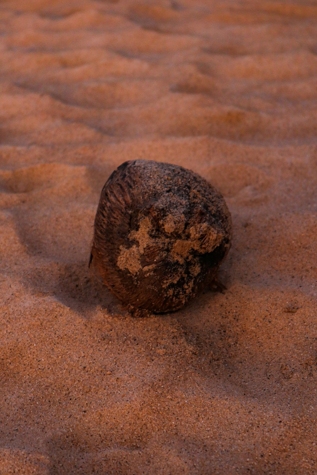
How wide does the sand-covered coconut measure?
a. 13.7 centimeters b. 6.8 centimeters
a.
